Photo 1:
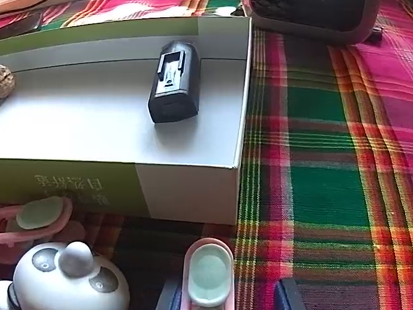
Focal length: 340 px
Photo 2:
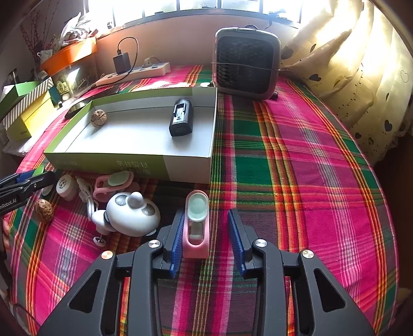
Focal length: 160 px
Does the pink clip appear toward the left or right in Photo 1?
Left
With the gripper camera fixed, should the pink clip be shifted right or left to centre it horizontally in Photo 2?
Right
